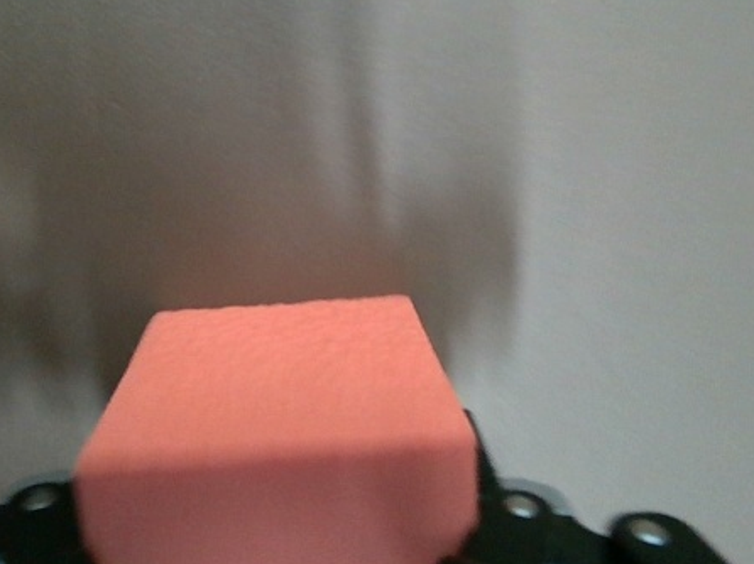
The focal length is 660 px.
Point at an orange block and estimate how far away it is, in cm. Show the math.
Position in the image: (276, 458)
Endpoints: (83, 451), (474, 451)
Size in the image = 474 − 83 = 391 px
Physical size ≈ 5.9 cm
Distance = focal length × physical size ÷ size in the image = 660 × 5.9 ÷ 391 = 10.0 cm
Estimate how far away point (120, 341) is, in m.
0.149
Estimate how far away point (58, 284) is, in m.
0.144
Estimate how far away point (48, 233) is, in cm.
14.1
